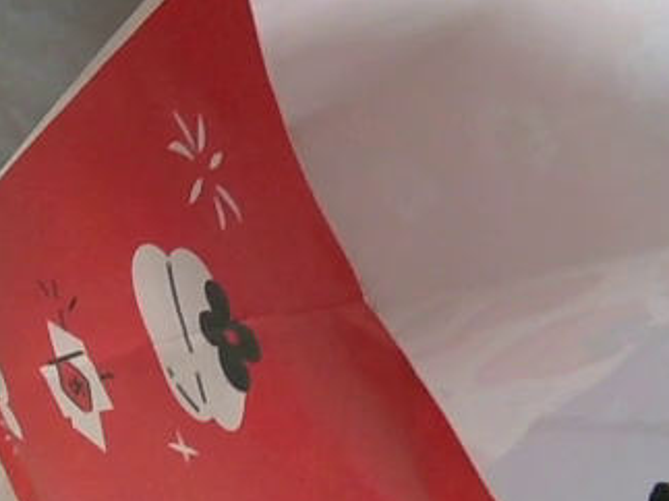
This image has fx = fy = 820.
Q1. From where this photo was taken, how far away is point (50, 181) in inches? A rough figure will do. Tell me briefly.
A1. Roughly 7 in.

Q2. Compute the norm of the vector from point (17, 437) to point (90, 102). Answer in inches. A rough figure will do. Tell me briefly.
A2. Roughly 7 in.

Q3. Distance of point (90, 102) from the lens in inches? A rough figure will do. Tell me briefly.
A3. Maybe 6 in.

